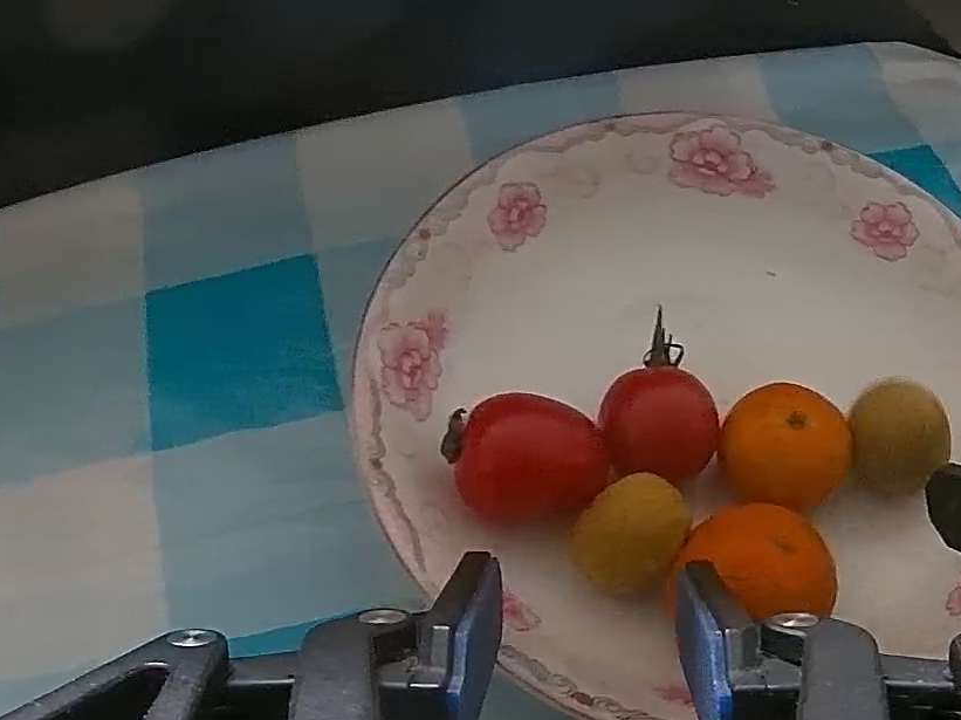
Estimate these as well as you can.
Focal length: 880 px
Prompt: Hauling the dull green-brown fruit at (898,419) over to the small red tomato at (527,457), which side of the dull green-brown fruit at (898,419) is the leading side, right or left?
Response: Left

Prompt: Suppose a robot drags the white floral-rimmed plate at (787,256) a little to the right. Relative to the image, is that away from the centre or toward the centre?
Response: Away from the centre

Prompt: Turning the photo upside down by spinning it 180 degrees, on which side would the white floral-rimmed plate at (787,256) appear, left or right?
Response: Left

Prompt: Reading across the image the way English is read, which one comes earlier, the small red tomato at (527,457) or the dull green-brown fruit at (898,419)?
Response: The small red tomato

